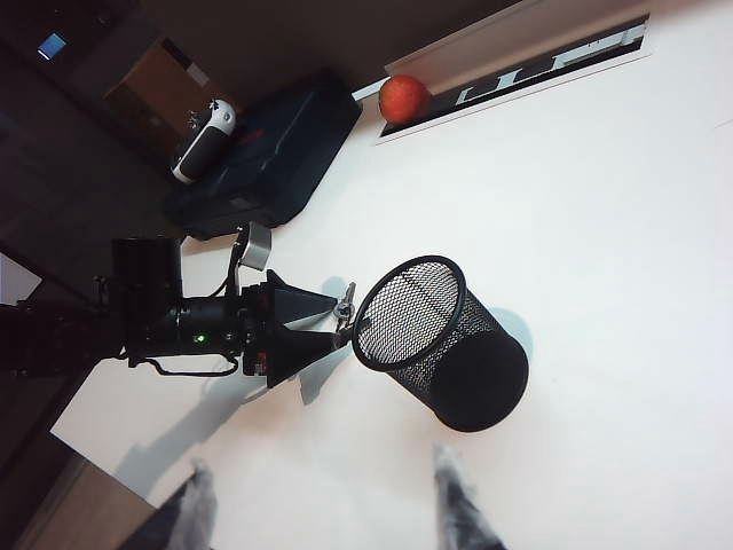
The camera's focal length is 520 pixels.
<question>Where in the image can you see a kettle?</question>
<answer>There isn't a kettle in this view.</answer>
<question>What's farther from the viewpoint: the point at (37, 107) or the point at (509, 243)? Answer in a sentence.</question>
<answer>The point at (37, 107) is further away.</answer>
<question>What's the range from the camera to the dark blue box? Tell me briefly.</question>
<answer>30.9 in.</answer>
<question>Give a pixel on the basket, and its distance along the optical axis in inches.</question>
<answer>(441, 343), 12.3 in</answer>
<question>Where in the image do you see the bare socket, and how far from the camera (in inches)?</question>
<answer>I don't see the bare socket anywhere in the frame.</answer>
